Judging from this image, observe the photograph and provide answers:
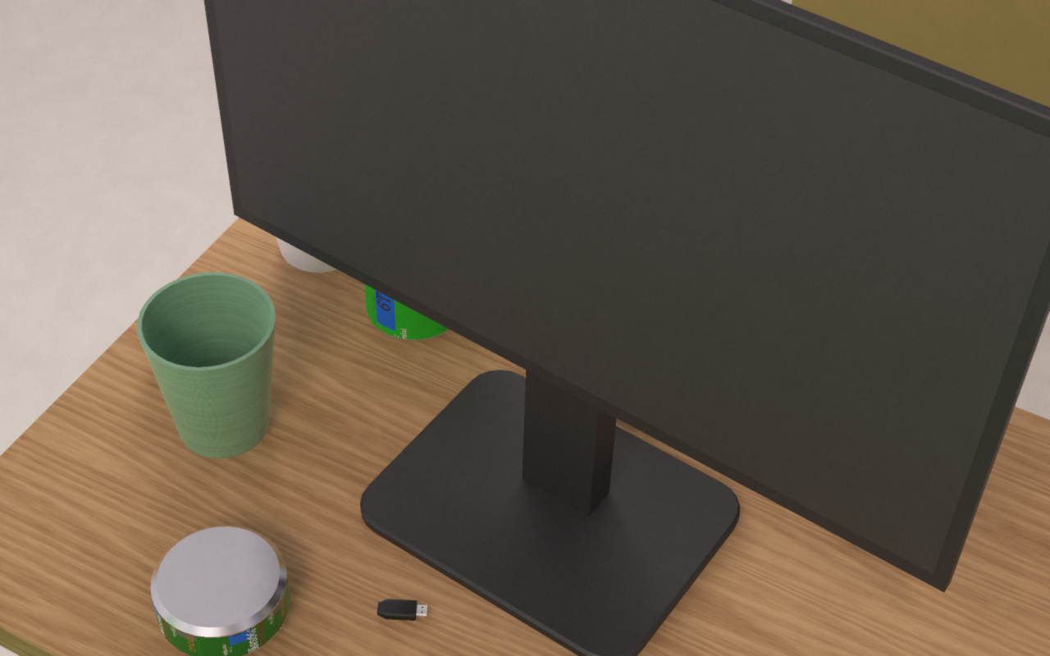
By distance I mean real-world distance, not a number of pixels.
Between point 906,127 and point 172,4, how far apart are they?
96.06 inches

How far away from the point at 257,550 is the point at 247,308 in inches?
6.94

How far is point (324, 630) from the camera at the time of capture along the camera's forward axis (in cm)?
104.7

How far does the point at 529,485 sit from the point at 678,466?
0.105 metres

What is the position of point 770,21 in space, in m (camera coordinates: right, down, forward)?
(0.112, -0.140, 0.748)

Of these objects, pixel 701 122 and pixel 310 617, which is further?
pixel 310 617

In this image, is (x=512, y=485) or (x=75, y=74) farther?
(x=75, y=74)

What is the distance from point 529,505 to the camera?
3.634 feet

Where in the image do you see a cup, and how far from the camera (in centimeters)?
[212, 337], 115.0 centimeters

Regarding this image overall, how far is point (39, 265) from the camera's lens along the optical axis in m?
2.510

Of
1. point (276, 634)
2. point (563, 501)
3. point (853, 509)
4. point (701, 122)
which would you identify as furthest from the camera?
point (563, 501)

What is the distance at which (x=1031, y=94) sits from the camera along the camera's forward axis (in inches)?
91.50

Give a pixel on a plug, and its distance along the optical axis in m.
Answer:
(401, 609), 1.052 m

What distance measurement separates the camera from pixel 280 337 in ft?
4.014

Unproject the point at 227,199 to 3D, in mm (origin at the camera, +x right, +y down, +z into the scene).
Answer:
(-475, -205, 2623)

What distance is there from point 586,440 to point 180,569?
0.269 meters

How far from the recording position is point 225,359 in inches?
45.80

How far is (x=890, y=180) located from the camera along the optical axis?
762 mm

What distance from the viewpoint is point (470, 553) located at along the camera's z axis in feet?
3.540
